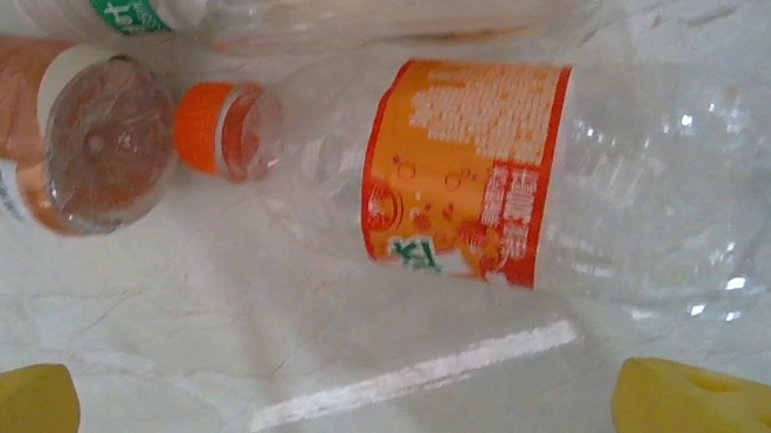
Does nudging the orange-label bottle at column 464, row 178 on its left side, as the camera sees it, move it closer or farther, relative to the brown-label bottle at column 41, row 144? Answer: Farther
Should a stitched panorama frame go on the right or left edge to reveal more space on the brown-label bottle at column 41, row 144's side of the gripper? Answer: Left
